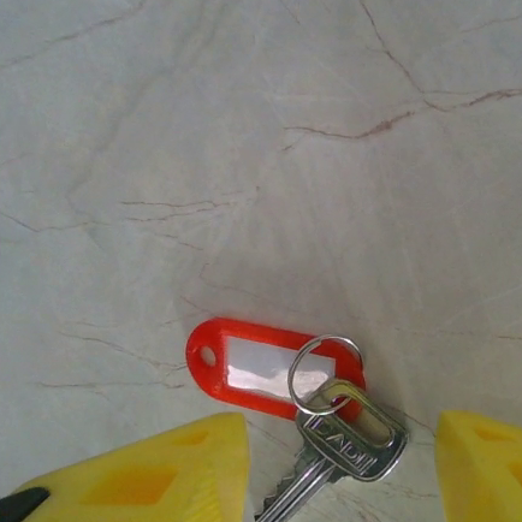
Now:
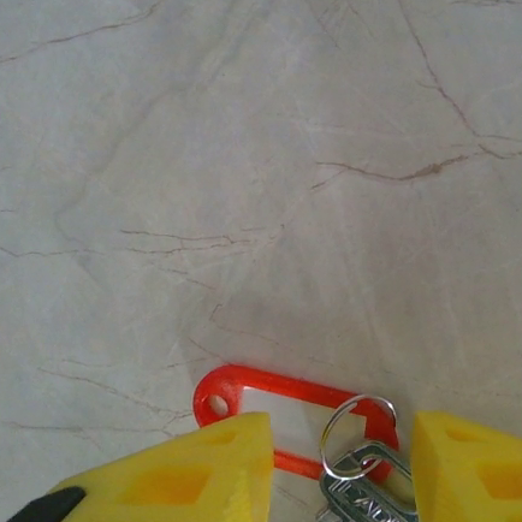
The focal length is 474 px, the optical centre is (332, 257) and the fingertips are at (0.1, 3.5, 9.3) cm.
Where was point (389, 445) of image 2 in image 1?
[357, 384]
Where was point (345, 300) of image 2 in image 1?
[314, 252]
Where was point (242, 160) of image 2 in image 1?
[221, 131]
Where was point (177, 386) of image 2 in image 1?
[173, 341]
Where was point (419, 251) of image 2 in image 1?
[376, 203]
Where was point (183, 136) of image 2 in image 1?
[171, 114]
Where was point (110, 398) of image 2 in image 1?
[117, 355]
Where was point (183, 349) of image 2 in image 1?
[177, 306]
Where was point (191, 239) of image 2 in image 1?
[181, 206]
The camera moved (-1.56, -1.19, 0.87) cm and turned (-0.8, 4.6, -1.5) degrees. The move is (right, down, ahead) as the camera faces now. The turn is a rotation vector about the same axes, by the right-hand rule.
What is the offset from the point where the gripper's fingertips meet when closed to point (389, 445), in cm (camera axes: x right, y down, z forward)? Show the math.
In image 1: (357, 384)
Lens distortion: small
Corrected for the turn = (357, 384) rotated by (0.8, -4.6, 1.5) degrees = (316, 377)
Parallax in x = 316 - 389 = -73 px
Pixels from centre = 316 - 332 = -16 px
Depth = (focal length * move right - pixels from centre * move ahead) / parallax = (474 * (-1.56) - (-16) * 0.87) / (-73) = (-739.44 - (-13.92)) / (-73) = -725.52 / (-73) = 9.9 cm
Right of the camera = (x - centre x) * depth / focal length = (389 - 332) * 9.9 / 474 = 1.2 cm
Down from the camera = (y - centre y) * depth / focal length = (445 - 257) * 9.9 / 474 = 3.9 cm
From the fingertips = (right, down, depth) - fingertips = (1.2, 3.9, 9.9) - (0.1, 3.5, 9.3) = (1.1, 0.4, 0.6) cm
Is that point where the fingertips would close? yes
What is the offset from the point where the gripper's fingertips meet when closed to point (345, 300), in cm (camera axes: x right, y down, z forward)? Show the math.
In image 1: (314, 252)
Lens distortion: small
Corrected for the turn = (314, 252) rotated by (0.8, -4.6, 1.5) degrees = (276, 244)
Parallax in x = 276 - 345 = -69 px
Pixels from centre = 276 - 332 = -56 px
Depth = (focal length * move right - pixels from centre * move ahead) / parallax = (474 * (-1.56) - (-56) * 0.87) / (-69) = (-739.44 - (-48.72)) / (-69) = -690.72 / (-69) = 10.0 cm
Right of the camera = (x - centre x) * depth / focal length = (345 - 332) * 10.0 / 474 = 0.3 cm
Down from the camera = (y - centre y) * depth / focal length = (300 - 257) * 10.0 / 474 = 0.9 cm
From the fingertips = (right, down, depth) - fingertips = (0.3, 0.9, 10.0) - (0.1, 3.5, 9.3) = (0.2, -2.6, 0.7) cm
Is that point where the fingertips would close? no
